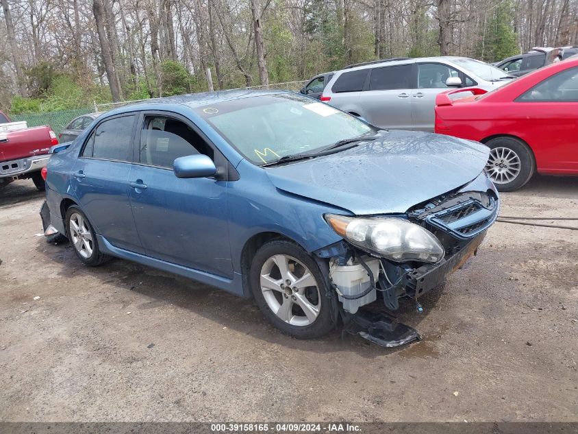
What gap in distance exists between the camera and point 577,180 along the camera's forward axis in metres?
6.51

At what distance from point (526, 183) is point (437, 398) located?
4.42 metres

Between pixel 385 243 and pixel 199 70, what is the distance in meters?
35.6

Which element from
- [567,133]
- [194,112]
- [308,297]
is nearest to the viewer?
[308,297]

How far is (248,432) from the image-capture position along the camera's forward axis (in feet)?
8.75

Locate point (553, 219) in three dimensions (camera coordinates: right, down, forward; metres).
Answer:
(2.77, 0.02, 5.17)

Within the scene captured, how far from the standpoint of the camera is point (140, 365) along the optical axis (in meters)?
3.43

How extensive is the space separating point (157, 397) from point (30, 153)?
8.05 m

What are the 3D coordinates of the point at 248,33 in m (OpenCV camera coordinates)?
(-2.92, -13.14, 35.38)

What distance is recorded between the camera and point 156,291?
15.4 feet

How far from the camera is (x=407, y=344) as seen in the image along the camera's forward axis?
3.26 m

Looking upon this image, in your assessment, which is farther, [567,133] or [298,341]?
[567,133]

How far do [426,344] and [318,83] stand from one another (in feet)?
44.5

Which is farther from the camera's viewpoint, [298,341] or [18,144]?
[18,144]

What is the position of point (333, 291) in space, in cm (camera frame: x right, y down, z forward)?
(28, 47, 311)

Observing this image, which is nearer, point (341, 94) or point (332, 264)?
point (332, 264)

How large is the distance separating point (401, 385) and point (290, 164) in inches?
65.3

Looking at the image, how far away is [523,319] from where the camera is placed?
3.44 m

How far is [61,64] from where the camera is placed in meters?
31.8

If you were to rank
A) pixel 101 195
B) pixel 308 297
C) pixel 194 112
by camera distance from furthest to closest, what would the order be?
pixel 101 195 > pixel 194 112 > pixel 308 297

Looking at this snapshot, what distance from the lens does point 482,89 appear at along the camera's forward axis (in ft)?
28.3

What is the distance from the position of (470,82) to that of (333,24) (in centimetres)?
2661

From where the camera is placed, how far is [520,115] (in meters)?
5.99
